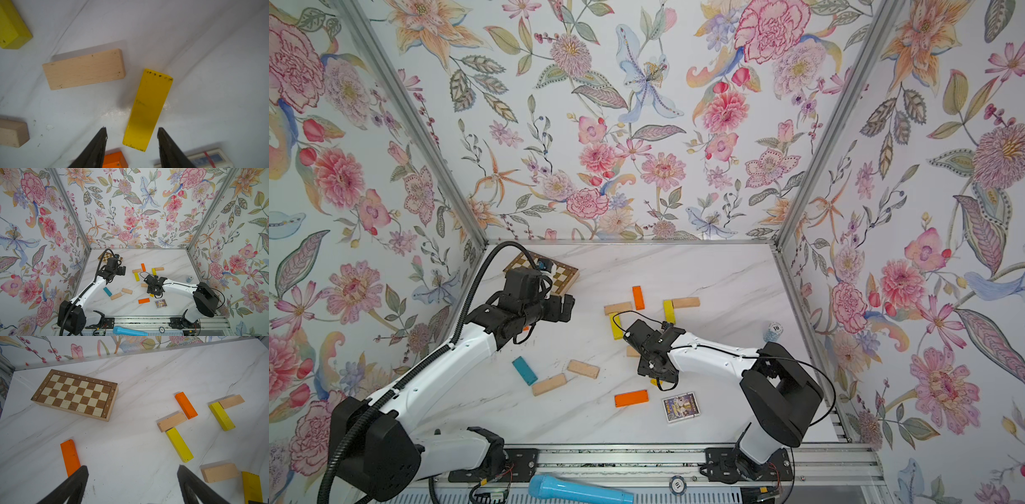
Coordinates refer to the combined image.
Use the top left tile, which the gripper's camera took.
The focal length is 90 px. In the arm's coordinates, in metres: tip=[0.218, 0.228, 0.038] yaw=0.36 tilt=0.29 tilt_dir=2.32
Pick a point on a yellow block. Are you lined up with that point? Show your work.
Yellow block: pixel (148, 107)
Spot straight below the gripper: (133, 126)
Error right in the picture ≈ 0.017 m
Error up in the picture ≈ 0.022 m
Picture right, in the arm's axes = (cos(yaw), sin(yaw)) = (cos(0.36), sin(0.36)) = (0.936, 0.352)
Picture up, in the arm's axes = (-sin(yaw), cos(yaw)) = (-0.352, 0.936)
Move = error right × picture right + error up × picture up = 0.017 × (0.936, 0.352) + 0.022 × (-0.352, 0.936) = (0.008, 0.027) m
Goal = tip + move = (0.218, 0.228) + (0.008, 0.027) = (0.226, 0.255) m
Distance to move = √(0.008² + 0.027²) = 0.028 m
Lined up (within 0.02 m)? 0.028 ≥ 0.02, so no
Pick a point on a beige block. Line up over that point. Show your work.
Beige block: pixel (84, 69)
Spot straight below the gripper: (133, 126)
Error right in the picture ≈ -0.052 m
Error up in the picture ≈ 0.059 m
Picture right, in the arm's axes = (cos(yaw), sin(yaw)) = (cos(0.36), sin(0.36)) = (0.936, 0.352)
Picture up, in the arm's axes = (-sin(yaw), cos(yaw)) = (-0.352, 0.936)
Move = error right × picture right + error up × picture up = -0.052 × (0.936, 0.352) + 0.059 × (-0.352, 0.936) = (-0.069, 0.037) m
Goal = tip + move = (0.218, 0.228) + (-0.069, 0.037) = (0.149, 0.265) m
Distance to move = √((-0.069)² + 0.037²) = 0.078 m
Lined up before the move (within 0.02 m)? 0.078 ≥ 0.02, so no
